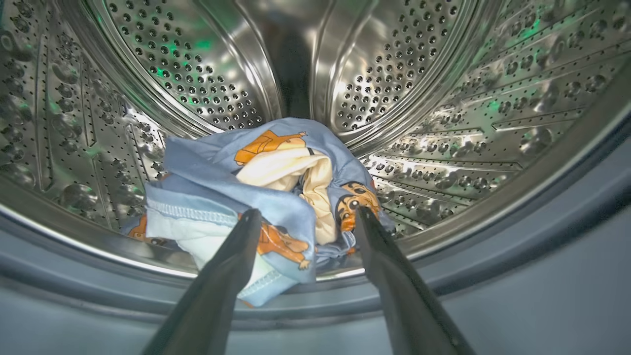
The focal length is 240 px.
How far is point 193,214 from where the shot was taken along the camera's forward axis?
130mm

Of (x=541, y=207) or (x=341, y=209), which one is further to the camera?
(x=341, y=209)

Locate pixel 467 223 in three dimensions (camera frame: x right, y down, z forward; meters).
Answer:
(0.093, 0.031, 0.142)

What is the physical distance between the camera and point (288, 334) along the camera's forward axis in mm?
133

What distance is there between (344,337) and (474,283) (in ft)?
0.243

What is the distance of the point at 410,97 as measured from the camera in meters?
0.335

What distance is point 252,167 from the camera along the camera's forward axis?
152mm

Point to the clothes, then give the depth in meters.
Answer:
(266,172), 0.152 meters

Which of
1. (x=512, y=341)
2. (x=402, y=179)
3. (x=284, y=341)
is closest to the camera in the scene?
(x=512, y=341)

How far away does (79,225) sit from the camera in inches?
5.18

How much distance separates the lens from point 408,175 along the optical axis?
0.993 ft

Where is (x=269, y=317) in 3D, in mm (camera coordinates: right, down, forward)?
(-26, 87, 141)

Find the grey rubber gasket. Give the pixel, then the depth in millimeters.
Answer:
(543,237), 109 millimeters

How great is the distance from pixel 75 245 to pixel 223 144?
10.1 centimetres

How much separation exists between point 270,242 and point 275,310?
0.053 m

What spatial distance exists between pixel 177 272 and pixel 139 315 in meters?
0.028

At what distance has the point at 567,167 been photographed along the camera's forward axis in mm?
110

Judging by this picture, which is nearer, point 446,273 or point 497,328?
point 497,328

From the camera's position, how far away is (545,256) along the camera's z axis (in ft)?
0.341
